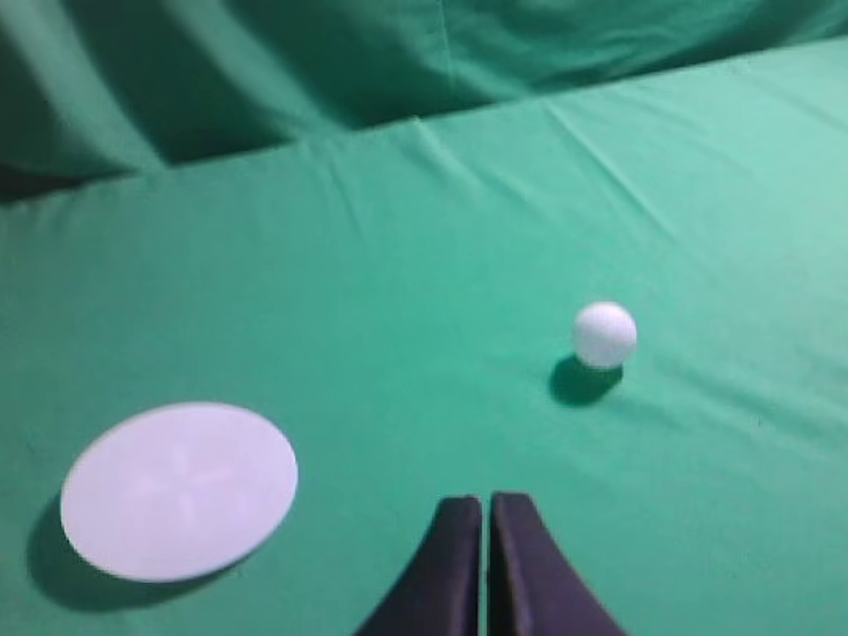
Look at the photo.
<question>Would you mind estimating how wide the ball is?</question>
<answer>Maybe 3.6 centimeters.</answer>
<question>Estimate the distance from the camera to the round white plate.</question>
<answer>Looks like 41.7 centimeters.</answer>
